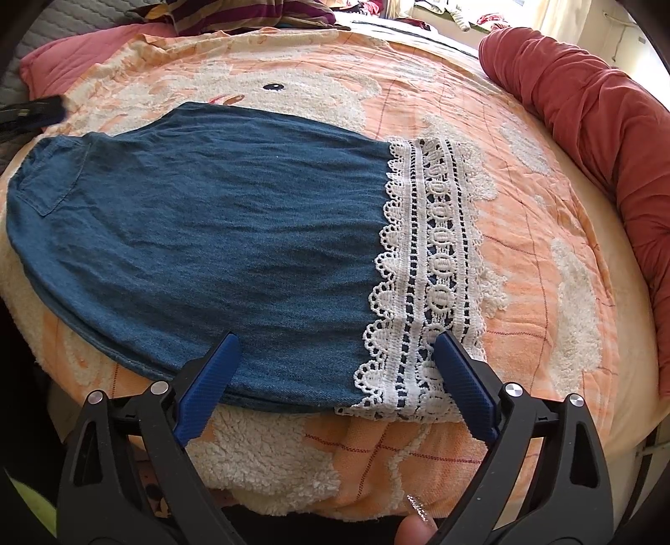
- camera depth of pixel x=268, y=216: 14.0 centimeters
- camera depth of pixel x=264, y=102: 24.6 centimeters
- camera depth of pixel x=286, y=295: 11.8 centimeters
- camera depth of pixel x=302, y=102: 25.3 centimeters
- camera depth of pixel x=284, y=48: 39.3 centimeters
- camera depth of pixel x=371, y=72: 34.4 centimeters
